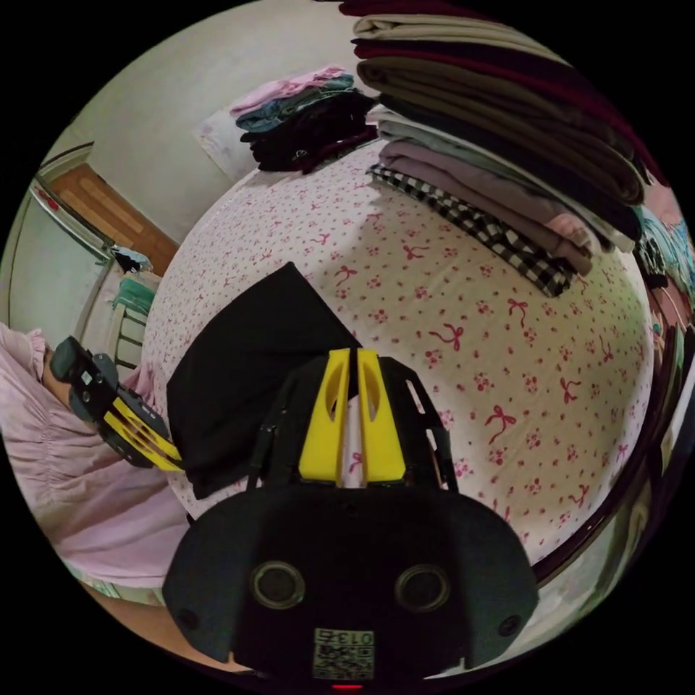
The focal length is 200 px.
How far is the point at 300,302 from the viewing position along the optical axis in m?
0.280

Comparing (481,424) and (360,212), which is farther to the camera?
(360,212)

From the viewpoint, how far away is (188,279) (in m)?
0.462

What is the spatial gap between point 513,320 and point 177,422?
1.790 feet

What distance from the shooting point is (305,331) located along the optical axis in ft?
0.850

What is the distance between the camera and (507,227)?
17.7 cm

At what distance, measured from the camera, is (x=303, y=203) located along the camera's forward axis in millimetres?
386

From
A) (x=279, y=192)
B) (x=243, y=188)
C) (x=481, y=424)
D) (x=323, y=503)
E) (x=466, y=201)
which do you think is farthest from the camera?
(x=243, y=188)

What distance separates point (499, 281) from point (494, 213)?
89 mm

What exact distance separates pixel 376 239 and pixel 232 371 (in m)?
0.297

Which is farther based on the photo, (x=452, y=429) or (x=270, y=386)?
(x=270, y=386)

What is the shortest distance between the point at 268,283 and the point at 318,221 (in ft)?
0.509

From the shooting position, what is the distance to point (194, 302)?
1.305ft

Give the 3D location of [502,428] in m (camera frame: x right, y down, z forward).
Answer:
(0.155, 0.074, 0.155)

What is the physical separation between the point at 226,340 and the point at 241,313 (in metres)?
0.053

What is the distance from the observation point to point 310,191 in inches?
15.89

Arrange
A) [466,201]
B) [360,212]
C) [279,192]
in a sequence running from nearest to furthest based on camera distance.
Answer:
[466,201] < [360,212] < [279,192]

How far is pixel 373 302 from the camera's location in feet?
0.799

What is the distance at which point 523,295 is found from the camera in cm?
18.4

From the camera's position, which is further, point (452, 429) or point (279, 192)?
point (279, 192)

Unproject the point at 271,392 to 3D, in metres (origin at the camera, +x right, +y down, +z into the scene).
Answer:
(-0.093, 0.051, 0.245)

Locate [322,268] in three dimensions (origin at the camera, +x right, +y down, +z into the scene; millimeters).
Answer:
(-34, -125, 290)

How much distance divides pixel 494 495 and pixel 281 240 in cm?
50.0
